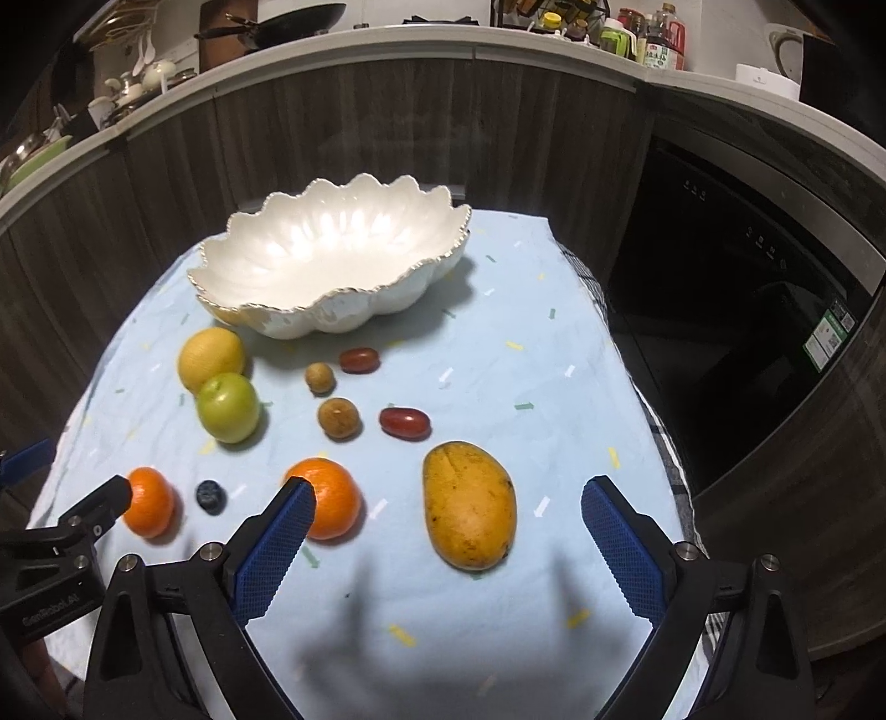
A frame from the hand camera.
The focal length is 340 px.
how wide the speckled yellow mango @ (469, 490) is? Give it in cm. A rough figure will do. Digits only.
5
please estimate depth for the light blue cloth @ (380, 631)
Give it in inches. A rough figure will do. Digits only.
5
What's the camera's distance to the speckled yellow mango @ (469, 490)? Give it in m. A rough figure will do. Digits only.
0.16
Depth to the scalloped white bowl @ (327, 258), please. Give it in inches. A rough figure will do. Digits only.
14
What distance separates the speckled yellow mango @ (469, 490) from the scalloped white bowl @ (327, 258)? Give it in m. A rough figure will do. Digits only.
0.31
